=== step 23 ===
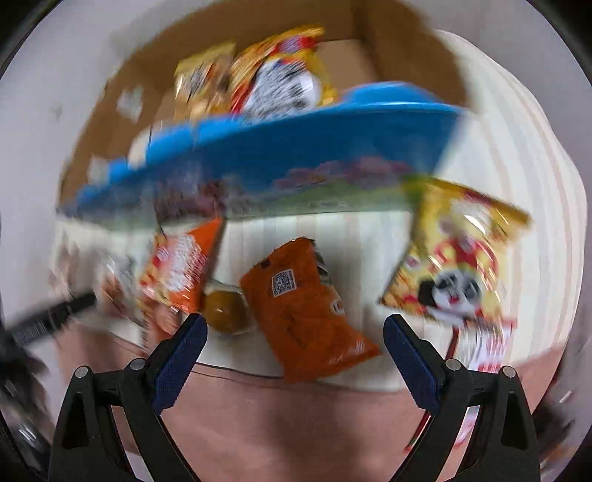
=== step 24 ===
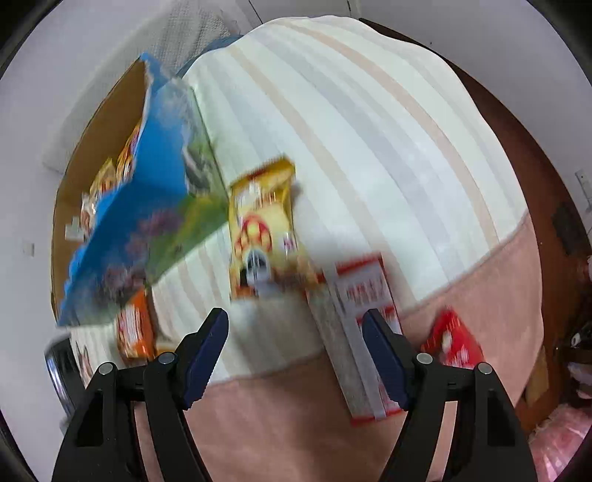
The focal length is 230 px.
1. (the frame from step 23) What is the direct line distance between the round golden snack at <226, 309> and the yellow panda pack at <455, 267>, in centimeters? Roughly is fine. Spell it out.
eighteen centimetres
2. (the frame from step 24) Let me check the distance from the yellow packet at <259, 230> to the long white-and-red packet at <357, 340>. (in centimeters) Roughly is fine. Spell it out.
eleven centimetres
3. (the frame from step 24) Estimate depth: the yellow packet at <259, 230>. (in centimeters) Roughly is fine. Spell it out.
sixteen centimetres
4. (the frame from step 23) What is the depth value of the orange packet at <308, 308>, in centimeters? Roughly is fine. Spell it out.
fifteen centimetres
